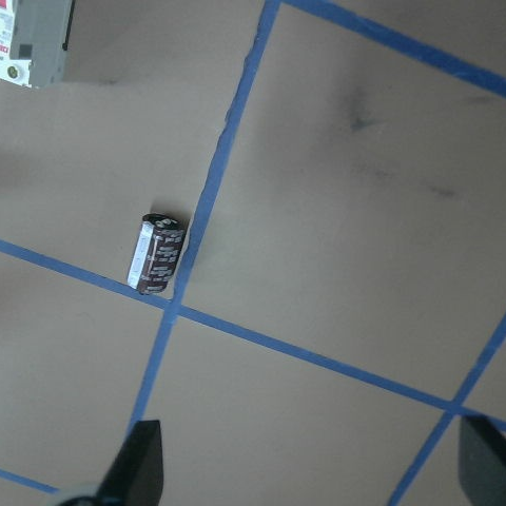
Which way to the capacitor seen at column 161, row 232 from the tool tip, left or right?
It's left for the capacitor seen at column 161, row 232.
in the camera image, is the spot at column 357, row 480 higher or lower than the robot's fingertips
In the camera image, the spot at column 357, row 480 appears lower than the robot's fingertips.
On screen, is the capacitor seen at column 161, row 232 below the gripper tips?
No.
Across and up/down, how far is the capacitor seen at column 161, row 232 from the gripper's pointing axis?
Go 85 mm left and 54 mm up.
